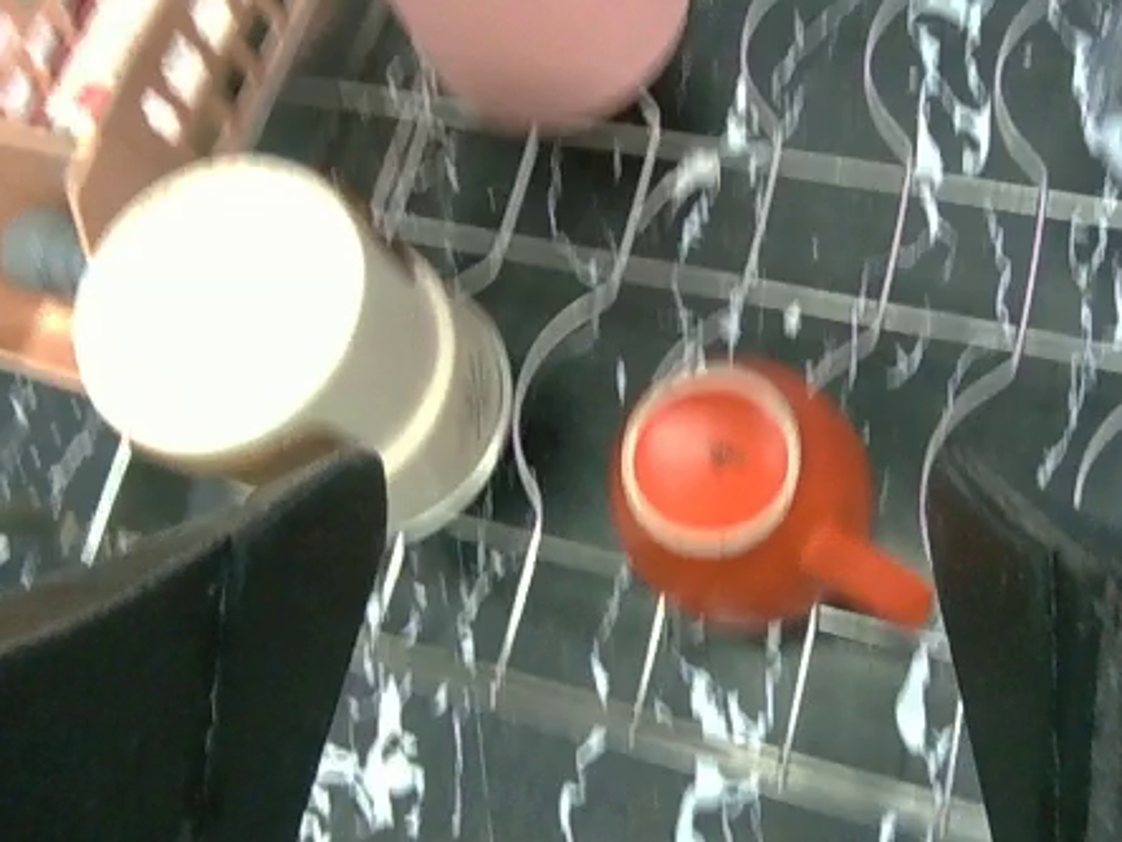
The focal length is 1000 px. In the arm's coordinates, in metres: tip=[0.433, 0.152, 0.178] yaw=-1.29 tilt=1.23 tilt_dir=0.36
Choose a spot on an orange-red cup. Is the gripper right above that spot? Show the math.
Orange-red cup: pixel (734, 491)
Spot straight below the gripper: (724, 528)
Offset right in the picture ≈ 0.002 m
Offset up in the picture ≈ 0.008 m
Picture right, in the arm's axes = (cos(yaw), sin(yaw)) = (cos(-1.29), sin(-1.29)) = (0.277, -0.961)
Picture up, in the arm's axes = (-sin(yaw), cos(yaw)) = (0.961, 0.277)
Move = offset right × picture right + offset up × picture up = 0.002 × (0.277, -0.961) + 0.008 × (0.961, 0.277) = (0.008, 0.000) m
Target = tip + move = (0.433, 0.152) + (0.008, 0.000) = (0.441, 0.152) m
Length of the move = √(0.008² + 0.000²) = 0.008 m
Lined up (within 0.02 m)? 0.008 < 0.02, so yes
